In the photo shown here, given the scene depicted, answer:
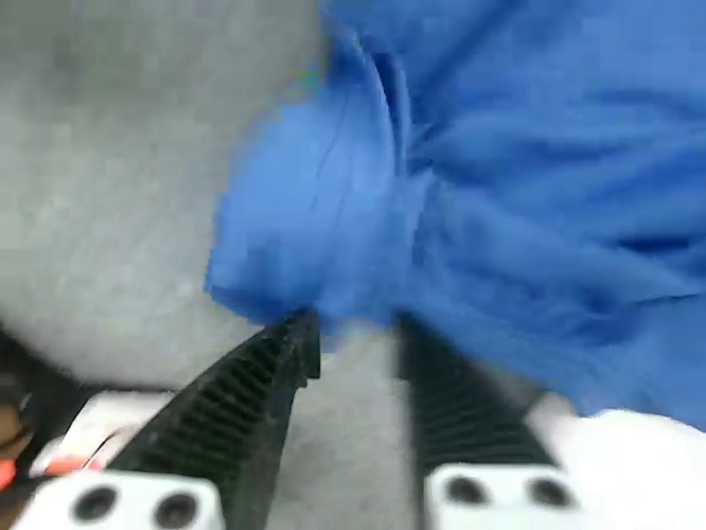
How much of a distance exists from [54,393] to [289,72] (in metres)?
0.170

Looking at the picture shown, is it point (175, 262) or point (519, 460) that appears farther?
point (175, 262)

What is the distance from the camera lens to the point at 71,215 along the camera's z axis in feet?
0.671

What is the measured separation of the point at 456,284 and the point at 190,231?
11.4 centimetres

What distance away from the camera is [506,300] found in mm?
212

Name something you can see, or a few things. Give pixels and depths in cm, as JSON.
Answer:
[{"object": "blue shirt", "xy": [496, 188], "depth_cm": 20.4}]

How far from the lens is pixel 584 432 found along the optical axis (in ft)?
0.795

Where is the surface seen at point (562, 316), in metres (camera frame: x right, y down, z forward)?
(0.092, 0.025, 0.214)

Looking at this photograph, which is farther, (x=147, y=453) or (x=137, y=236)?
(x=137, y=236)

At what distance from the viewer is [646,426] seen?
248mm

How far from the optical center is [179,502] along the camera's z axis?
7.2 cm

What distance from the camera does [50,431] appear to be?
0.705 feet

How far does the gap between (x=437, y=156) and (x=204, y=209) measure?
0.098 m

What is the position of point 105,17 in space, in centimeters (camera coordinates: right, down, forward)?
(-9.0, -8.9, 18.7)

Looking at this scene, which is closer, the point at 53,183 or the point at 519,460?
the point at 519,460

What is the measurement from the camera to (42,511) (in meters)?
0.069

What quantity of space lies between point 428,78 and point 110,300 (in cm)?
16.0

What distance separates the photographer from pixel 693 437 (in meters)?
0.253
